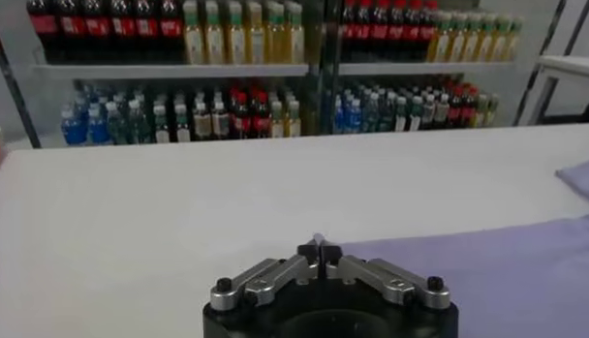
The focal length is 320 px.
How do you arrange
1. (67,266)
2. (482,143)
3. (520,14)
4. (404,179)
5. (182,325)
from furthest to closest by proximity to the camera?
(520,14) → (482,143) → (404,179) → (67,266) → (182,325)

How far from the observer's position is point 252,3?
3.629 ft

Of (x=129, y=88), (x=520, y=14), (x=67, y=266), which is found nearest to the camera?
(x=67, y=266)

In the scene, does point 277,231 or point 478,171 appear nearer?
point 277,231

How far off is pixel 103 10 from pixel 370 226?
108.2 centimetres

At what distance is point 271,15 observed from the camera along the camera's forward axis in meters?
1.11

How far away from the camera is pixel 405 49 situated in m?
1.29

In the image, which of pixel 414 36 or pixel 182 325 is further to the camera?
pixel 414 36

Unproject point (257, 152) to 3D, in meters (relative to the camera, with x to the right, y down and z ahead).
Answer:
(-0.048, -0.021, 0.413)

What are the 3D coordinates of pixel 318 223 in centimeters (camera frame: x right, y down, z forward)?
(2.2, 5.0, 29.6)

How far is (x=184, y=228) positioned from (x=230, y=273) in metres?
0.07

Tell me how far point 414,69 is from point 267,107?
613 millimetres

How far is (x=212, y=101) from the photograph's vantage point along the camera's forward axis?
125.8 cm

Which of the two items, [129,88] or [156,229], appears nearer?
[156,229]

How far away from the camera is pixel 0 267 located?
0.777 feet

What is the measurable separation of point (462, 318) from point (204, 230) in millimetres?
211

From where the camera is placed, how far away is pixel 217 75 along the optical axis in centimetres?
111.7

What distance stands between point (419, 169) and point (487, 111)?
1.37 meters

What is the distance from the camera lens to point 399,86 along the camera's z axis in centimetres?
154.4

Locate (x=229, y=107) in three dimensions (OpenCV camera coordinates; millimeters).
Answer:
(-252, -238, 1239)

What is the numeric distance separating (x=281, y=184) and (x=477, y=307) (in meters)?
0.21

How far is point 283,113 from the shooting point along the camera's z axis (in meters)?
1.29

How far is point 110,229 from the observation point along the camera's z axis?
0.912ft
